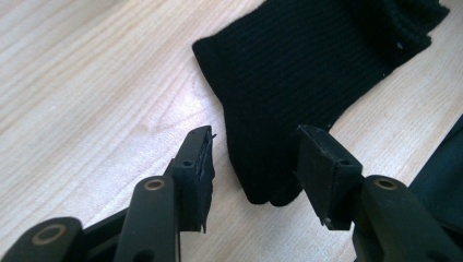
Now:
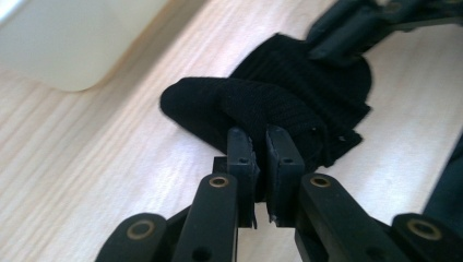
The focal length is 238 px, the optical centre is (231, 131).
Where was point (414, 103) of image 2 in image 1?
[431, 62]
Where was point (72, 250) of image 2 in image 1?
[35, 140]
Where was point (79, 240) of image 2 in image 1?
[45, 131]
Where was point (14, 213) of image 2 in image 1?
out of view
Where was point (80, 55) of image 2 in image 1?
out of view
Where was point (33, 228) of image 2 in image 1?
out of view
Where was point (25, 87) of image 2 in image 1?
out of view
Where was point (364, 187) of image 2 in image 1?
[367, 134]
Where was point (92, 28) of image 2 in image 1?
out of view
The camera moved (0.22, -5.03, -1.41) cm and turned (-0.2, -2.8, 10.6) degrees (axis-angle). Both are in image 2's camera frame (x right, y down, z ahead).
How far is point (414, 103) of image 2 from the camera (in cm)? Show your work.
Same point in image 1: (431, 62)
Lens distortion: small
Without the rotation = (431, 62) rotated by (0.2, 2.8, -10.6) degrees = (435, 20)
Disparity in y = 20 - 103 = -83 px
Pixels from centre = 20 - 131 = -111 px
Depth = (focal length × move down - pixels from centre × move ahead) / disparity = (238 × (-5.03) - (-111) × (-1.41)) / (-83) = (-1197.14 - 156.51) / (-83) = -1353.65 / (-83) = 16.3 cm
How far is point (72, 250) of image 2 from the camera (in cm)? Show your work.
Same point in image 1: (35, 140)
Lens distortion: small
Without the rotation = (35, 140) rotated by (0.2, 2.8, -10.6) degrees = (58, 172)
Disparity in y = 172 - 250 = -78 px
Pixels from centre = 172 - 131 = 41 px
Depth = (focal length × move down - pixels from centre × move ahead) / disparity = (238 × (-5.03) - 41 × (-1.41)) / (-78) = (-1197.14 - (-57.81)) / (-78) = -1139.33 / (-78) = 14.6 cm
